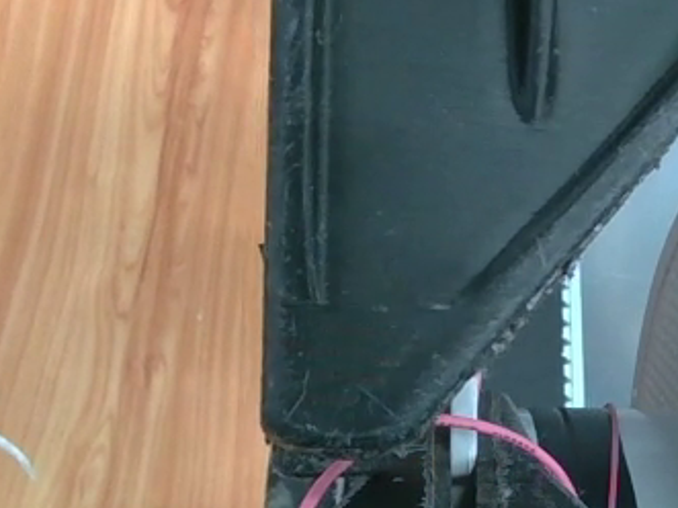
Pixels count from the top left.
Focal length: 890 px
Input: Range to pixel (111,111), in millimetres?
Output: Somewhere near 467 mm.
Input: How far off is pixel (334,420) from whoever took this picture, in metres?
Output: About 0.073 m.
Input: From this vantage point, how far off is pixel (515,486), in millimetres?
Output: Somewhere near 96 mm.
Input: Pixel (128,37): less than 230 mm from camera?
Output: No
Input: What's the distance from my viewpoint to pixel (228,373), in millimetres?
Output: Maybe 430 mm.
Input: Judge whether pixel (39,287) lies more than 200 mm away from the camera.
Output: Yes
